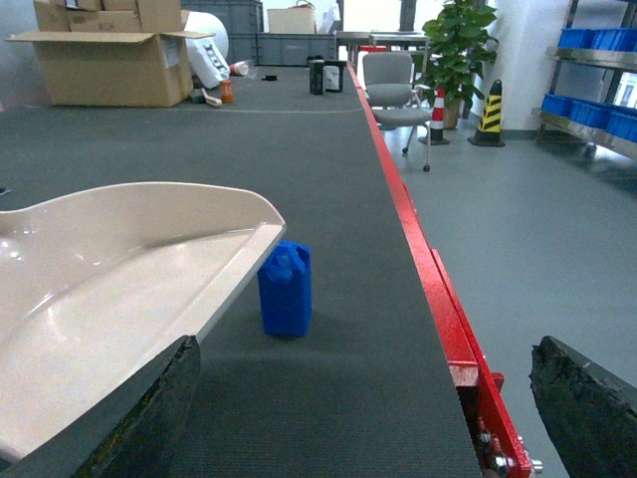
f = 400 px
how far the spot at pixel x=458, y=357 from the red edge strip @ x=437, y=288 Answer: approx. 11.9 centimetres
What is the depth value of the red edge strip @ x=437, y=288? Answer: approx. 49.3 centimetres
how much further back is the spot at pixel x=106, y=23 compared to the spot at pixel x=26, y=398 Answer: approx. 112.4 centimetres
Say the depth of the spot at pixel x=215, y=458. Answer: approx. 29.8 centimetres
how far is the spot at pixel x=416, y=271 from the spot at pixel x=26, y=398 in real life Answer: approx. 41.7 centimetres
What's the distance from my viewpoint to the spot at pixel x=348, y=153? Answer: approx. 99.4 centimetres
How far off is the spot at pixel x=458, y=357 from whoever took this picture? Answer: approx. 38.9 centimetres
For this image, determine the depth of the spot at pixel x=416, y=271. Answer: approx. 52.1 centimetres
